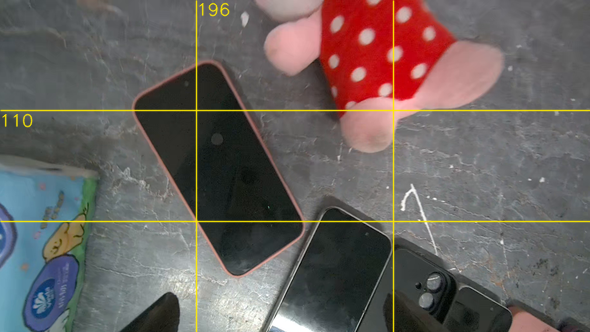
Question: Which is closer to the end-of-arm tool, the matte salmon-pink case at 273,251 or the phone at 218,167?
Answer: The matte salmon-pink case.

